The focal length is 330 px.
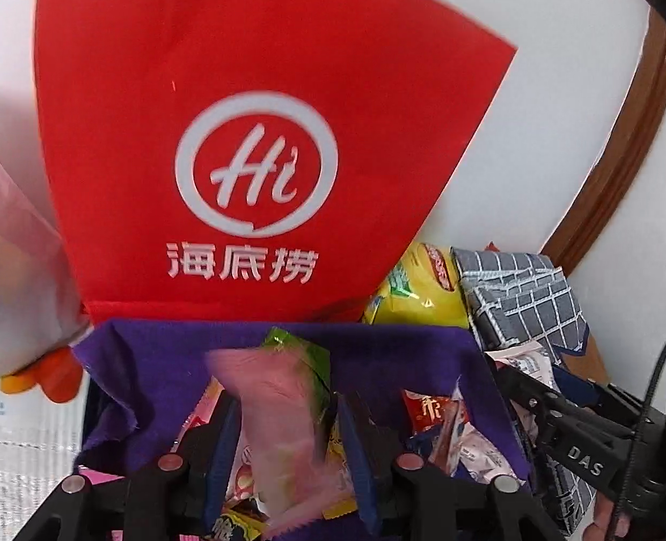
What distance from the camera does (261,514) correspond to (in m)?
0.137

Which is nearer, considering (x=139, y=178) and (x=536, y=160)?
(x=139, y=178)

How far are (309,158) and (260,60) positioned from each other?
2.28 inches

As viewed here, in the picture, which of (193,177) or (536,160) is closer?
(193,177)

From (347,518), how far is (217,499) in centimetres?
16.0

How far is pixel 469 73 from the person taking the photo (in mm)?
140

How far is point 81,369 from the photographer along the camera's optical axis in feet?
0.621

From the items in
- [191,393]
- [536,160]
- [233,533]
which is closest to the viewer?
[233,533]

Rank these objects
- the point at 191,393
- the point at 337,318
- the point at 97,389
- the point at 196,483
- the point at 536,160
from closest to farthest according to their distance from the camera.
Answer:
the point at 196,483 < the point at 97,389 < the point at 191,393 < the point at 337,318 < the point at 536,160

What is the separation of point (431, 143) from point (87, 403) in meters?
0.255

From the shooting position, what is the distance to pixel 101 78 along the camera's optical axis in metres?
0.097

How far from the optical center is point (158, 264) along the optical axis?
18.2 centimetres

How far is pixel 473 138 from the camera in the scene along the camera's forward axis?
33.7cm

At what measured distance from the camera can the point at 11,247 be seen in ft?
0.437

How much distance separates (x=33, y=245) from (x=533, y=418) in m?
0.339

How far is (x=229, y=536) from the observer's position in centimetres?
11.4

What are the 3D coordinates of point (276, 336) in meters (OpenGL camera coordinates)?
(-0.033, -0.039, -0.192)

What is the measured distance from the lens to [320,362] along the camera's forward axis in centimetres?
22.9

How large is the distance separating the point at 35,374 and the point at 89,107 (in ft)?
0.672

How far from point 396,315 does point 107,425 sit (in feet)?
0.814

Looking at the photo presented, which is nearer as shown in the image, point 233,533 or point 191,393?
point 233,533

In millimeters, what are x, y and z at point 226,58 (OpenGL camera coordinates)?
(-41, 92, -114)

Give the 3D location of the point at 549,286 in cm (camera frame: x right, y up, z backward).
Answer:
(30.7, -1.0, -39.3)
